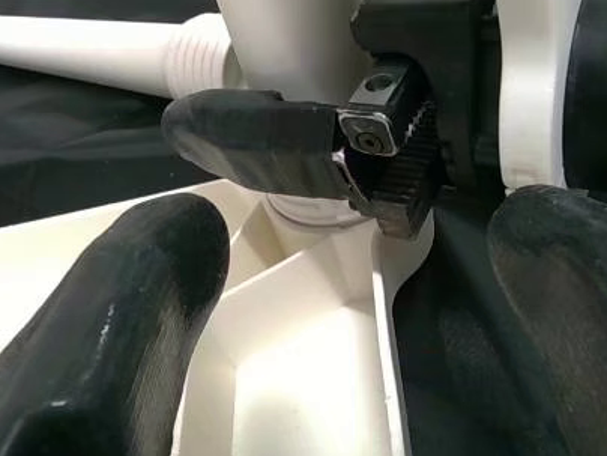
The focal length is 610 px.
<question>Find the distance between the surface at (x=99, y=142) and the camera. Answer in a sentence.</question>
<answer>The surface at (x=99, y=142) has a depth from the camera of 10.1 inches.</answer>
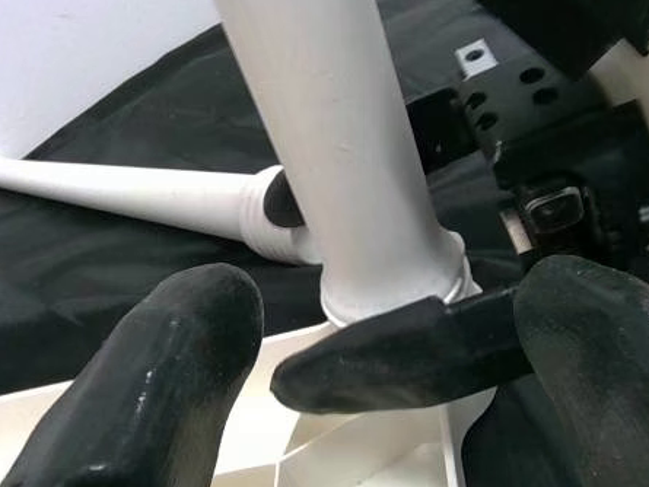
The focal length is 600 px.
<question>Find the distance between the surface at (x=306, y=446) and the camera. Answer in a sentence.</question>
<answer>The surface at (x=306, y=446) has a depth from the camera of 6.6 inches.</answer>
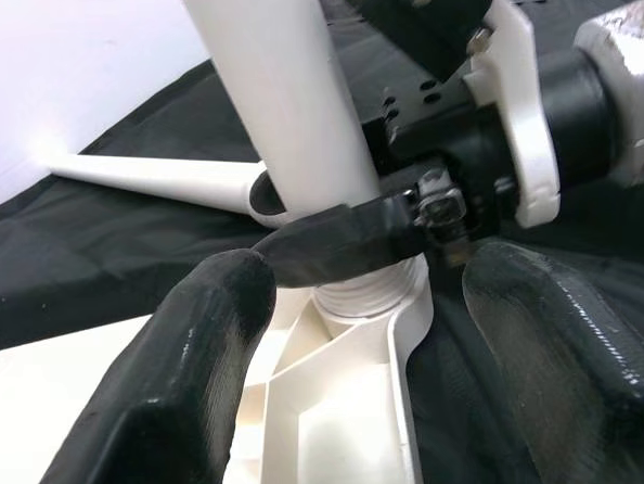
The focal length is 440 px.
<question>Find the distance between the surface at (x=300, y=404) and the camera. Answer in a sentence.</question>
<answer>The surface at (x=300, y=404) has a depth from the camera of 6.5 inches.</answer>
